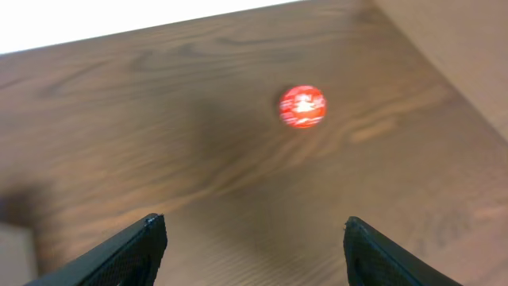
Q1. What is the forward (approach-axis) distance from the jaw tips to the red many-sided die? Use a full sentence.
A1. The remaining forward travel before the fingers are even with the red many-sided die is 30.4 cm.

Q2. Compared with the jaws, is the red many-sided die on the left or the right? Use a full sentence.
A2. The lateral correction needed for the red many-sided die is to the right.

